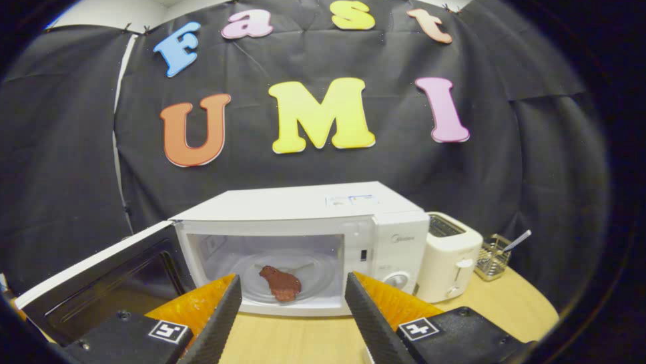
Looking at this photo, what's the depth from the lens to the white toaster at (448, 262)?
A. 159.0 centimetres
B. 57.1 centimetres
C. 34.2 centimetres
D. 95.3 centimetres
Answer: C. 34.2 centimetres
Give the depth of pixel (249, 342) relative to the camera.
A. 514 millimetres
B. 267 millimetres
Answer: B. 267 millimetres
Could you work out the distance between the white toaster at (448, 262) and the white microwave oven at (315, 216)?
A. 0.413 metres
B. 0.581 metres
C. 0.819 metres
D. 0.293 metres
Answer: D. 0.293 metres
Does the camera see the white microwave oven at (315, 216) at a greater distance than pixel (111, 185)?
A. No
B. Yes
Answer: A. No
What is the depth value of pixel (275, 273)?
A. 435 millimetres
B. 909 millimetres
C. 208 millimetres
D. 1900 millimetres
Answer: A. 435 millimetres
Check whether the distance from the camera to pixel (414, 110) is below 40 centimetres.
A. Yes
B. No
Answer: B. No
